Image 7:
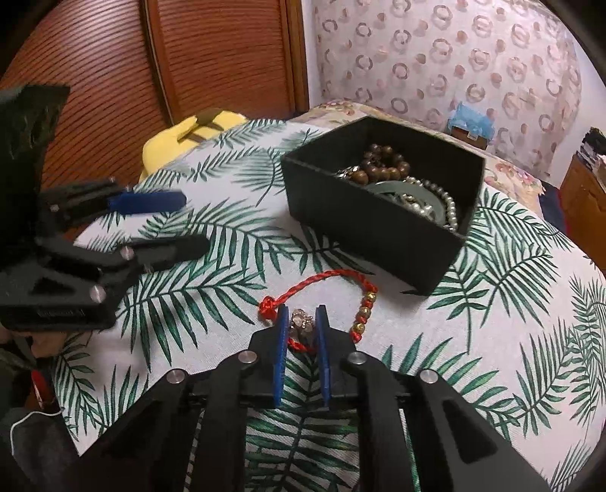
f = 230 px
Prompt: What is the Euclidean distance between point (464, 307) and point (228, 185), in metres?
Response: About 0.25m, straight-line.

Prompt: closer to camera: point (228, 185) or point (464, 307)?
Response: Going with point (464, 307).

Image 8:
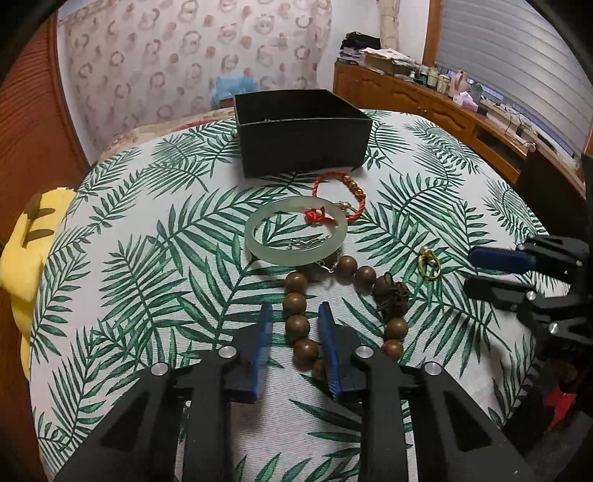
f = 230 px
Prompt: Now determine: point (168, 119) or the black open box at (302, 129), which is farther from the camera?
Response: Point (168, 119) lies farther out.

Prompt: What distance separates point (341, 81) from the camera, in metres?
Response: About 1.69m.

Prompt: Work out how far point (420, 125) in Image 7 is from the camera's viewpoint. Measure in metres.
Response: The camera is 1.55m from point (420, 125) in Image 7.

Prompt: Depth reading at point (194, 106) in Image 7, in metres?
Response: The camera is 0.69m from point (194, 106) in Image 7.

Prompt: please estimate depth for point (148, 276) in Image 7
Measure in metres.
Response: That's 0.17m.

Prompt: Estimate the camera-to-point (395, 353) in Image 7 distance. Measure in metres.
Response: Around 0.12m.

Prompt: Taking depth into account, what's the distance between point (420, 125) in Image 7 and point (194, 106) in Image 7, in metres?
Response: Close to 1.73m.

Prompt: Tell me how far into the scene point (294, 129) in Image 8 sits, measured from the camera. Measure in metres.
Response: It's about 0.18m away.

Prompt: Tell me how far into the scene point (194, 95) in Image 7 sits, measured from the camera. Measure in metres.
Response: 0.66m.

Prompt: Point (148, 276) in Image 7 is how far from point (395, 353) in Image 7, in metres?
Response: They're about 0.20m apart.

